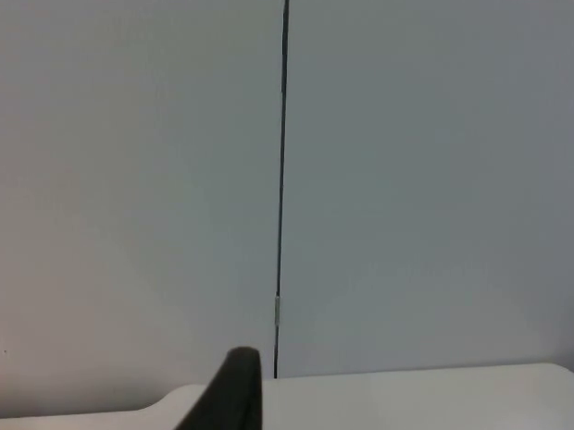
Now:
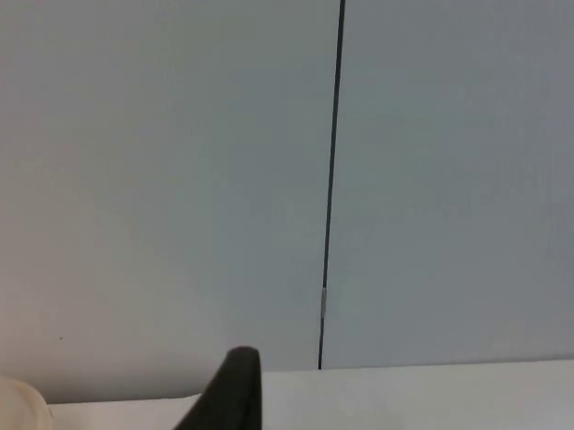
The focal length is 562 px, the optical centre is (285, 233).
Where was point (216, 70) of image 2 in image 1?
[159, 76]
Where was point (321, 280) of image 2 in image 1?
[274, 288]
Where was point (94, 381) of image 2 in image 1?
[42, 395]
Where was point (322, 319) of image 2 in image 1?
[276, 328]
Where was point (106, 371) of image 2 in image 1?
[54, 384]
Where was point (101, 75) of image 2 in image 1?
[39, 79]
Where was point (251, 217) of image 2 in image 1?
[200, 225]
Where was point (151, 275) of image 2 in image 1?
[98, 285]
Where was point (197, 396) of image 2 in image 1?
[149, 408]
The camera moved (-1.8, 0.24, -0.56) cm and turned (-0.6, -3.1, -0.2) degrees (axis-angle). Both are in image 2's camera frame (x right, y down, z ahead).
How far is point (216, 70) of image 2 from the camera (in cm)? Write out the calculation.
Match in image 1: (159, 76)
Lens distortion: small
With the camera's turn undone = (159, 76) rotated by (0.6, 3.1, 0.2) degrees = (191, 71)
Disparity in x = 191 - 216 = -25 px
Pixels from centre = 191 - 285 = -94 px
Depth = (focal length × move right - pixels from centre × move ahead) / disparity = (562 × (-1.8) - (-94) × (-0.56)) / (-25) = (-1011.6 - 52.64) / (-25) = -1064.24 / (-25) = 42.6 cm
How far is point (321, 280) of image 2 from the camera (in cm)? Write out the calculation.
Match in image 1: (274, 288)
Lens distortion: small
With the camera's turn undone = (274, 288) rotated by (0.6, 3.1, 0.2) degrees = (304, 282)
Disparity in x = 304 - 321 = -17 px
Pixels from centre = 304 - 285 = 19 px
Depth = (focal length × move right - pixels from centre × move ahead) / disparity = (562 × (-1.8) - 19 × (-0.56)) / (-17) = (-1011.6 - (-10.64)) / (-17) = -1000.96 / (-17) = 58.9 cm
